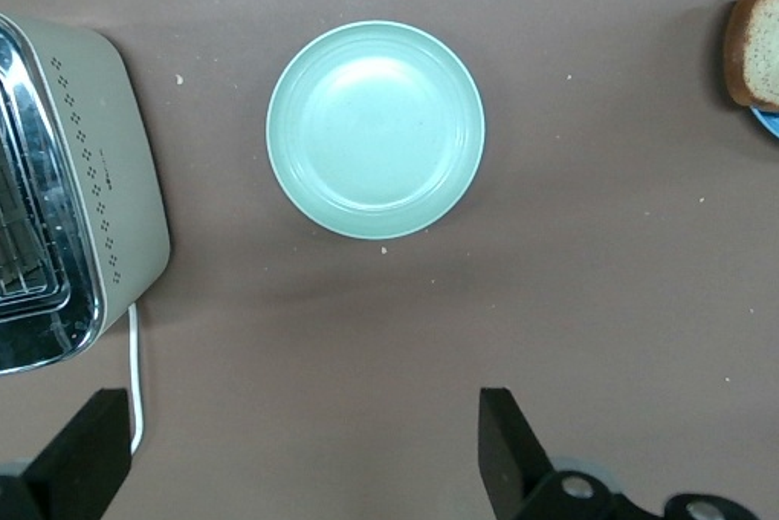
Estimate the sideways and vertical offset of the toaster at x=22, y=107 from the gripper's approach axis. 19.6 cm to the left and 8.7 cm up.
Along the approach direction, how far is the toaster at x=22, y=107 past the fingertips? 22.1 cm.
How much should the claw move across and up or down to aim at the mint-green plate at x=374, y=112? 3.8 cm to the right and 8.7 cm up.
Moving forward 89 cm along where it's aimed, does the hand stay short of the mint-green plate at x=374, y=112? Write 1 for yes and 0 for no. 0
